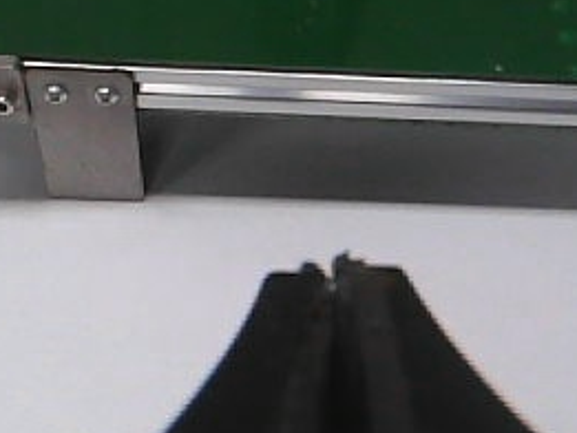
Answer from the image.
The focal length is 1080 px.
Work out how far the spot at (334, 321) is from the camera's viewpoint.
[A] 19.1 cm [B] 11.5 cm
[B]

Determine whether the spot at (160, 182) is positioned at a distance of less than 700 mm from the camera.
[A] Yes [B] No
[A]

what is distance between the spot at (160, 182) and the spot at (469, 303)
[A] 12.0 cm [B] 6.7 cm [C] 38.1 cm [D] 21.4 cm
[A]

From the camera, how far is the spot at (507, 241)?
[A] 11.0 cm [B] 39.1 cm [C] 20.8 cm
[B]

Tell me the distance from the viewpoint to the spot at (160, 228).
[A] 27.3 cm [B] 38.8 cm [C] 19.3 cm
[B]

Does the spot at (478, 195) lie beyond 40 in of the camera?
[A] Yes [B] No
[B]

